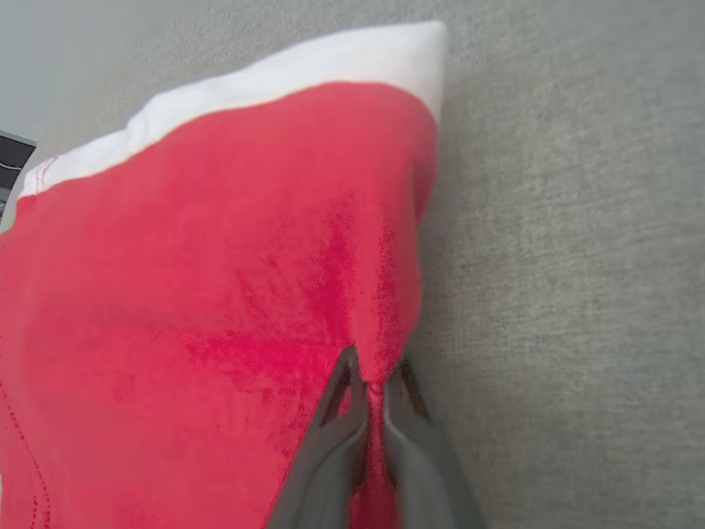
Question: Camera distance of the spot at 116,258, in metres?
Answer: 0.130 metres

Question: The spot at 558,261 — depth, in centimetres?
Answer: 10.2 centimetres

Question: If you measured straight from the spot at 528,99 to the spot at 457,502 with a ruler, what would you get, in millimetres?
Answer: 98 millimetres

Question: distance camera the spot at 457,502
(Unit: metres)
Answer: 0.060 metres

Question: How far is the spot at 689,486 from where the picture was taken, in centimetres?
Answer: 7.9 centimetres

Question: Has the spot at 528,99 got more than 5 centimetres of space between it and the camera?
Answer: yes

